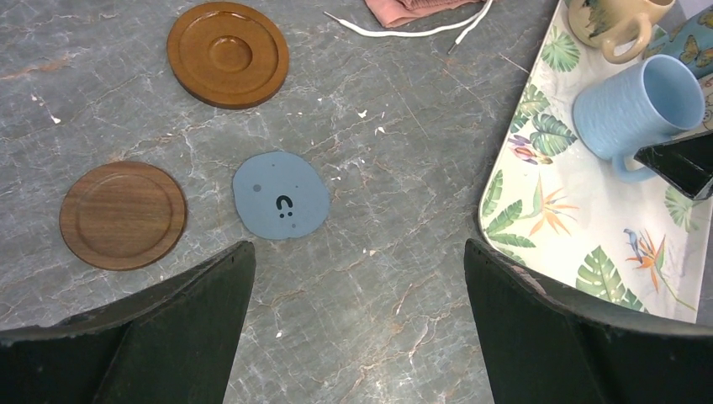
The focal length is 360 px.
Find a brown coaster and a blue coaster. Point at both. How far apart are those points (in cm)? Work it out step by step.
Brown coaster: pixel (226, 46), depth ≈ 34.6 cm
Blue coaster: pixel (281, 193), depth ≈ 33.4 cm
Gap in the image plane ≈ 15.1 cm
Depth gap = 34.6 - 33.4 = 1.2 cm
Straight-line distance = sqrt(gap in the image plane^2 + depth gap^2) = sqrt(15.1^2 + 1.2^2) = 15.1 cm
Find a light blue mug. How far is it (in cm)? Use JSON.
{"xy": [645, 105], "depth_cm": 40.5}
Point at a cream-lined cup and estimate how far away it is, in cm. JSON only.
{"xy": [610, 23], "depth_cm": 43.5}
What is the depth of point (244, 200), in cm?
32.3
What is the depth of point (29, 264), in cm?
27.1
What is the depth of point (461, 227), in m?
0.382
